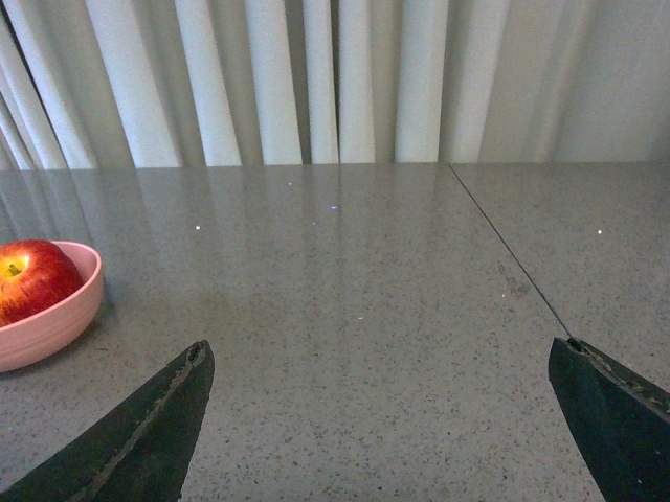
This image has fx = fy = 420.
The distance separating the apple from the fingertips is 32 cm.
Looking through the camera, the bowl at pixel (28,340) is about 28 cm away.
The arm's lateral step to align the jaws with the bowl is 22 cm left.
